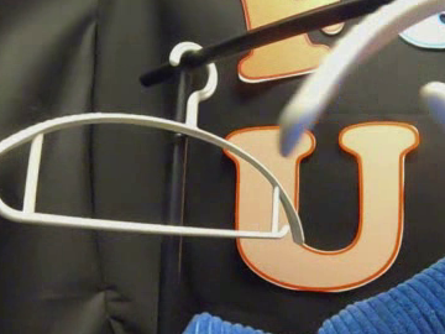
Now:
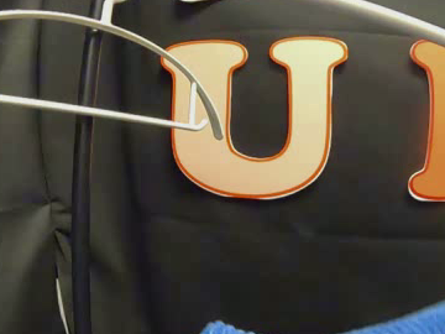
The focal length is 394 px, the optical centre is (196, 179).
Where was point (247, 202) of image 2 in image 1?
[315, 294]
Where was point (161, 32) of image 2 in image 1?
[223, 117]
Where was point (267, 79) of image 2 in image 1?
[336, 168]
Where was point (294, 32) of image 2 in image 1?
[364, 117]
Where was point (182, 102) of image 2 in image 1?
[251, 195]
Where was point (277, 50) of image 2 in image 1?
[346, 137]
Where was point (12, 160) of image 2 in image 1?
[66, 246]
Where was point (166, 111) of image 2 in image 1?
[230, 205]
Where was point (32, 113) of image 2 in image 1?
[86, 193]
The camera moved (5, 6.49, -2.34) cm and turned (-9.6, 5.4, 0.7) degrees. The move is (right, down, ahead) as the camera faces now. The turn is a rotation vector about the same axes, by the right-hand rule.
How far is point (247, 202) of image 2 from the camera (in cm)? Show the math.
In image 1: (315, 294)
Lens distortion: too large to triangulate
Estimated depth ≈ 67.1 cm
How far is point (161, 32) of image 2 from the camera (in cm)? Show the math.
In image 1: (223, 117)
Lens distortion: too large to triangulate
Estimated depth ≈ 71.3 cm
